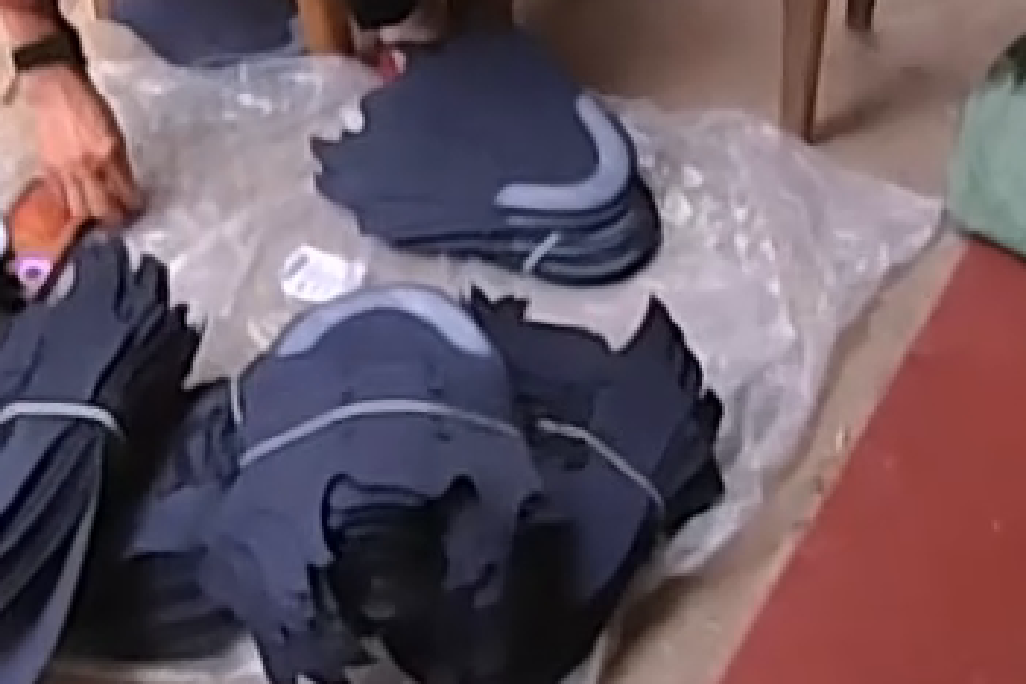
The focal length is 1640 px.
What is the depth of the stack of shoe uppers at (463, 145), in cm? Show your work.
Edge pixels: (313, 160), (638, 160)
Actual span: about 28.9 cm
Span in pixels = 638 - 313 = 325 px
Distance = focal length * actual span / span in pixels = 1640 * 28.9 / 325 = 145.8 cm
